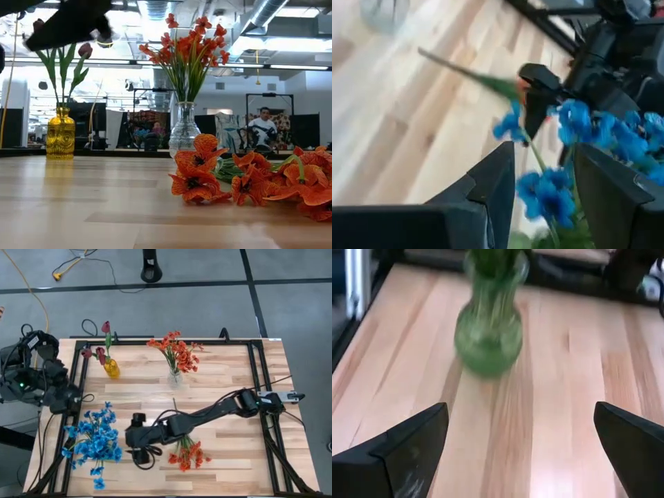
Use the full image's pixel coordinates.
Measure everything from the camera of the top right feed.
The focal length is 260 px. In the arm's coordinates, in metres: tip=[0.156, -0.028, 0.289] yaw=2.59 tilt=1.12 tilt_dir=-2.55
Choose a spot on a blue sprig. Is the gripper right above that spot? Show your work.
Blue sprig: at (582, 136)
Spot straight below the gripper: (363, 237)
Gap right in the picture ~ 0.083 m
Gap up in the picture ~ 0.054 m
Picture right, in the arm's axes = (cos(yaw), sin(yaw)) = (cos(2.59), sin(2.59)) = (-0.852, 0.524)
Picture up, in the arm's axes = (-sin(yaw), cos(yaw)) = (-0.524, -0.852)
Move = gap right * picture right + gap up * picture up = 0.083 * (-0.852, 0.524) + 0.054 * (-0.524, -0.852) = (-0.099, -0.003) m
New position = tip + move = (0.156, -0.028) + (-0.099, -0.003) = (0.057, -0.031) m
Length of the move = sqrt((-0.099)**2 + (-0.003)**2) = 0.099 m
Lined up (within 0.02 m)? 0.099 >= 0.02, so no
